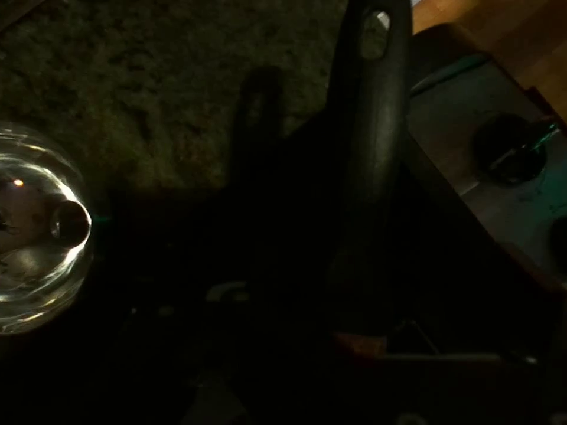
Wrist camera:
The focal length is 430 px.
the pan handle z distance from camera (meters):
0.160
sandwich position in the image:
not in this picture
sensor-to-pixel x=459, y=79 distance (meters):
0.276
